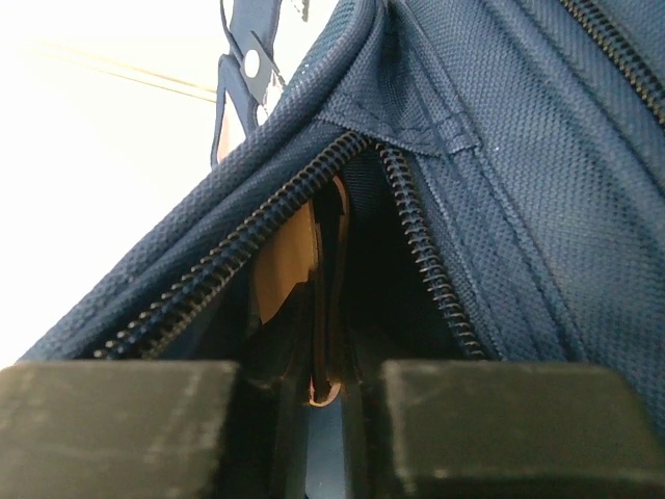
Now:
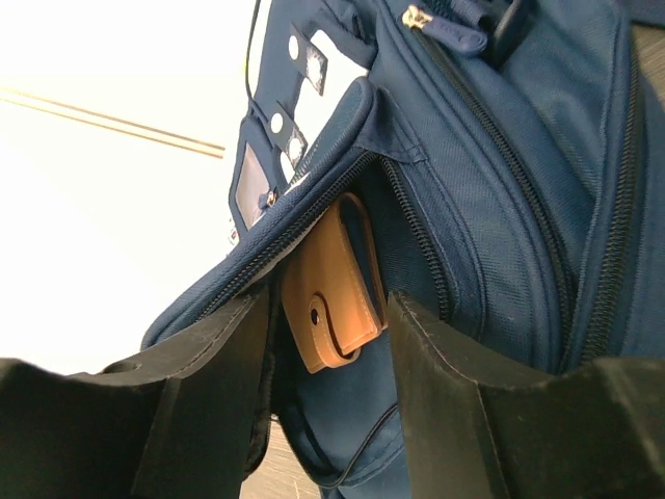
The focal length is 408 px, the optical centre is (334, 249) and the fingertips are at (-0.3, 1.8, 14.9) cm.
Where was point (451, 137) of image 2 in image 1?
[536, 97]
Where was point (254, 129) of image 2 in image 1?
[231, 72]
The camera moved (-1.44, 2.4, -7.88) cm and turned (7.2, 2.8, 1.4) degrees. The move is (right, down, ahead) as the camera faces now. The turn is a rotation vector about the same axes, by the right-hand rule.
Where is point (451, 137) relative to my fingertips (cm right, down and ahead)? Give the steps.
Match in image 1: (536, 97)
Lens distortion: small
With the camera's turn undone = (536, 97) rotated by (-7.2, -2.8, -1.4) degrees = (502, 151)
Disparity in x = 502 - 451 = 51 px
Pixels from centre = 502 - 334 = 168 px
Depth = (focal length * move right - pixels from centre * move ahead) / disparity = (408 * (-1.44) - 168 * (-7.88)) / 51 = (-587.52 - (-1323.84)) / 51 = 736.32 / 51 = 14.4 cm
Right of the camera = (x - centre x) * depth / focal length = (451 - 334) * 14.4 / 408 = 4.1 cm
Down from the camera = (y - centre y) * depth / focal length = (137 - 249) * 14.4 / 408 = -4.0 cm
Offset = (right, down, depth) - fingertips = (4.1, -4.0, 14.4) - (-0.3, 1.8, 14.9) = (4.4, -5.8, -0.5) cm
Would closing now pinch that exact spot? no
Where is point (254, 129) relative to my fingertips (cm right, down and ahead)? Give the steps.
Match in image 1: (231, 72)
Lens distortion: small
With the camera's turn undone = (231, 72) rotated by (-7.2, -2.8, -1.4) degrees = (211, 131)
Disparity in x = 211 - 254 = -43 px
Pixels from centre = 211 - 334 = -123 px
Depth = (focal length * move right - pixels from centre * move ahead) / disparity = (408 * (-1.44) - (-123) * (-7.88)) / (-43) = (-587.52 - 969.24) / (-43) = -1556.76 / (-43) = 36.2 cm
Right of the camera = (x - centre x) * depth / focal length = (254 - 334) * 36.2 / 408 = -7.1 cm
Down from the camera = (y - centre y) * depth / focal length = (129 - 249) * 36.2 / 408 = -10.6 cm
Offset = (right, down, depth) - fingertips = (-7.1, -10.6, 36.2) - (-0.3, 1.8, 14.9) = (-6.8, -12.4, 21.3) cm
Would closing now pinch that exact spot? no
